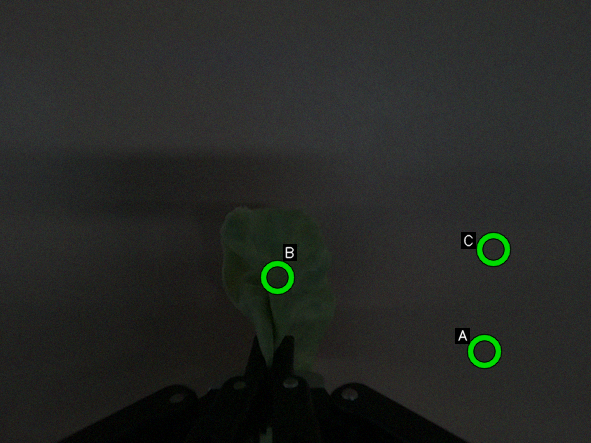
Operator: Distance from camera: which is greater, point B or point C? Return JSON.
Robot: {"result": "point C"}
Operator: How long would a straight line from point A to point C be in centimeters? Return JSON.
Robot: {"result_cm": 6}
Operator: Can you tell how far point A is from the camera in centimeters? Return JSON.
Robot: {"result_cm": 20}
